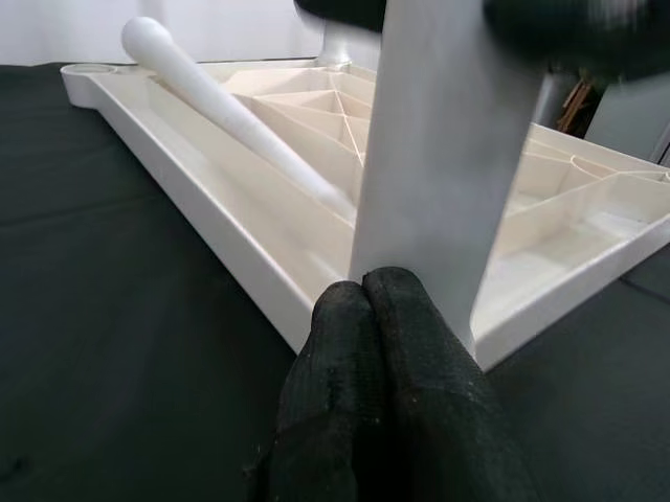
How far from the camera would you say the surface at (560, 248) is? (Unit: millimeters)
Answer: about 257 millimeters
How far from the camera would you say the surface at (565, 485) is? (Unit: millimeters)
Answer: about 136 millimeters
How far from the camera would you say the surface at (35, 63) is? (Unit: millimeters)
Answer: about 508 millimeters
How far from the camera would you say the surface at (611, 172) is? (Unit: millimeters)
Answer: about 314 millimeters
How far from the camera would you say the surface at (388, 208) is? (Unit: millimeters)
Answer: about 99 millimeters
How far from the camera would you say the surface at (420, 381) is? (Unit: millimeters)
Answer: about 60 millimeters
